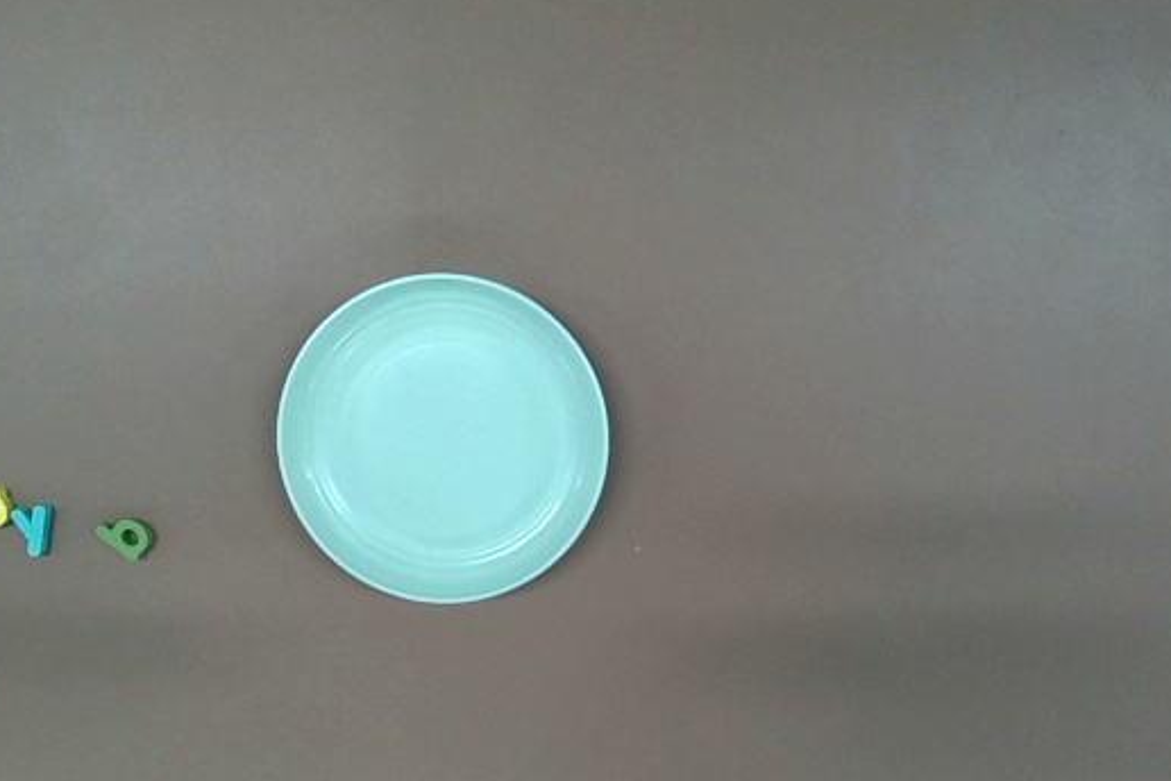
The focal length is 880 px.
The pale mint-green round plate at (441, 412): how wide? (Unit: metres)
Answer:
roughly 0.197 m
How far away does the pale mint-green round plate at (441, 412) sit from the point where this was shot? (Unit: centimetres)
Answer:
roughly 54.0 cm
